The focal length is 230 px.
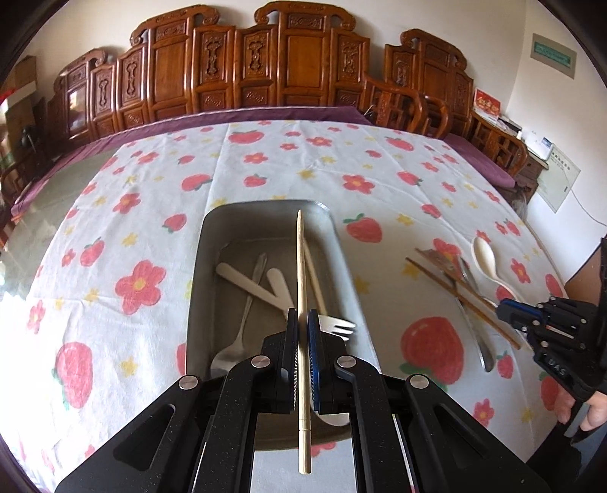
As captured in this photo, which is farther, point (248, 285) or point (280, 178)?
point (280, 178)

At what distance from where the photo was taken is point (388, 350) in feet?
0.635

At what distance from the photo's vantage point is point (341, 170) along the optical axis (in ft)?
1.256

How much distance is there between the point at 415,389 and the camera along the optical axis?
0.197 feet

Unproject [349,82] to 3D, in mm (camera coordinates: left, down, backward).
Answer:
(-244, -929, -960)

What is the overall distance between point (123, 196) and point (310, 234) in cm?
33.5

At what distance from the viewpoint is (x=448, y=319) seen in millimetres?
216

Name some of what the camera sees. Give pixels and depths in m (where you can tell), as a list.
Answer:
- metal spoon (241, 323): 0.198 m
- open metal tray (207, 266): 0.201 m
- pale wooden chopstick (301, 272)

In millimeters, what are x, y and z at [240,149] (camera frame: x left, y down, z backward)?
(123, -214, -413)

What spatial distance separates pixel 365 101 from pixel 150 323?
129.2 centimetres

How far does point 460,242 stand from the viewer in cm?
29.7

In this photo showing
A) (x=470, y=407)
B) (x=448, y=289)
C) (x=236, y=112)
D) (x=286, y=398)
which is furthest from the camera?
(x=236, y=112)

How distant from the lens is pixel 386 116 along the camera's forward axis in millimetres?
830

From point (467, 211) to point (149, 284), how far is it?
1.682 feet

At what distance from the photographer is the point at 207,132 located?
0.475 metres

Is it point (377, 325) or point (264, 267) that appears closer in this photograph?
point (377, 325)

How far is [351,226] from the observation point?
293 millimetres

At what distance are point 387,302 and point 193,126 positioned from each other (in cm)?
100.4
